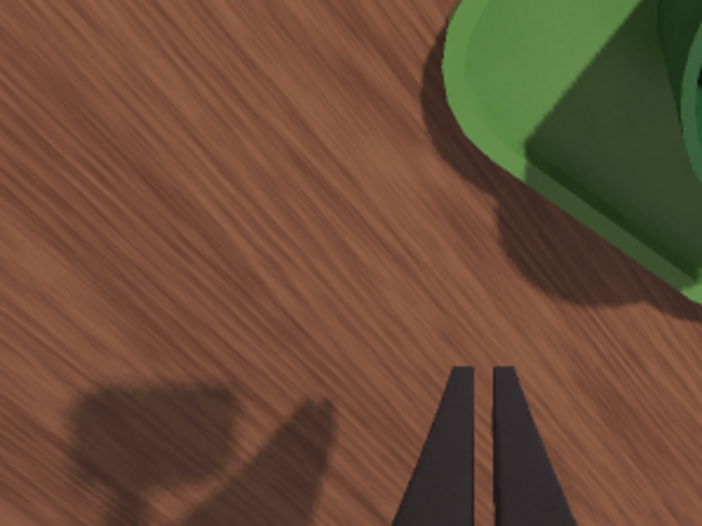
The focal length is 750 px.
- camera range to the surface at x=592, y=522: 31.6 cm
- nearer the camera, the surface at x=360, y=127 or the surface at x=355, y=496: the surface at x=360, y=127
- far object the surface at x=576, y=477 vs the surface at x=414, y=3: the surface at x=576, y=477
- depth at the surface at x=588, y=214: 22.5 cm
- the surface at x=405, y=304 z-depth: 27.2 cm
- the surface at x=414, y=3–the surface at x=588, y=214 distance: 8.2 cm
